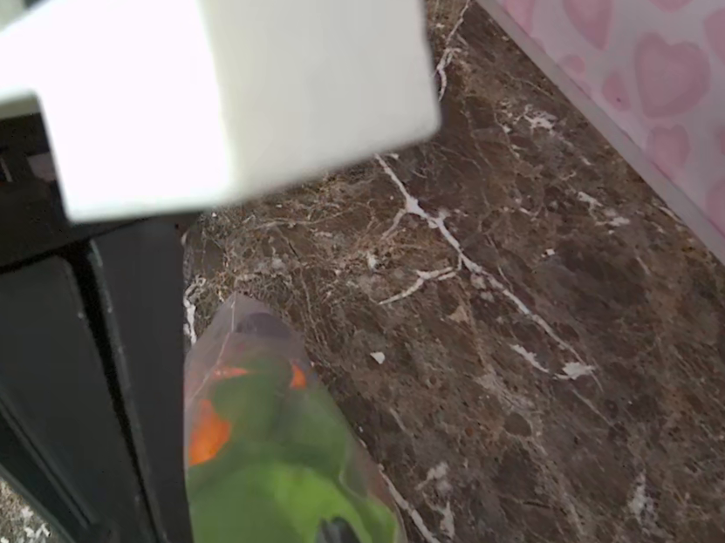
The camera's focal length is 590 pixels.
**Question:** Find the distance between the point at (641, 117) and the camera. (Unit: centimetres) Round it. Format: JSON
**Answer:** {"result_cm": 62}

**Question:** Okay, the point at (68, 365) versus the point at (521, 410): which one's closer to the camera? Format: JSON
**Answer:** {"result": "point at (68, 365)"}

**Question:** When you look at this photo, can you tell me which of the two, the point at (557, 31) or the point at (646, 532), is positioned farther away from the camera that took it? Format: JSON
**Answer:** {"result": "point at (557, 31)"}

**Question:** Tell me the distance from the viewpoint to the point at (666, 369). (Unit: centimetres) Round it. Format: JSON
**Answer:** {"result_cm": 51}

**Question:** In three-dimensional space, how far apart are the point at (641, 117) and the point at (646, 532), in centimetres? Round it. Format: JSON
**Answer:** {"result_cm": 35}

